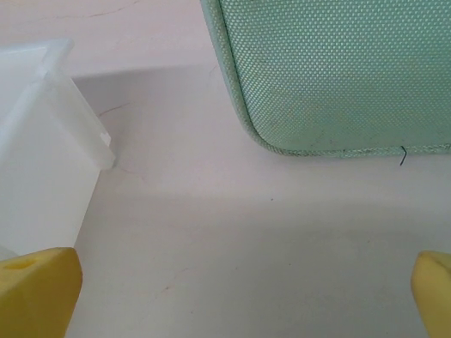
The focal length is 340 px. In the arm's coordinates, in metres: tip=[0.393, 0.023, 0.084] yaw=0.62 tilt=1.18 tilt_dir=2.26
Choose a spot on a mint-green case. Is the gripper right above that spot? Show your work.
Mint-green case: at (359, 47)
Where the gripper would land: (272, 327)
Gap right in the image ≈ 0.046 m
Gap up in the image ≈ 0.079 m
Image right, in the arm's axes = (cos(yaw), sin(yaw)) = (cos(0.62), sin(0.62)) = (0.814, 0.581)
Image up, in the arm's axes = (-sin(yaw), cos(yaw)) = (-0.581, 0.814)
Move = gap right × image right + gap up × image up = 0.046 × (0.814, 0.581) + 0.079 × (-0.581, 0.814) = (-0.008, 0.091) m
Goal = tip + move = (0.393, 0.023) + (-0.008, 0.091) = (0.385, 0.114) m
Length of the move = √((-0.008)² + 0.091²) = 0.091 m
Lined up (within 0.02 m)? 0.091 ≥ 0.02, so no
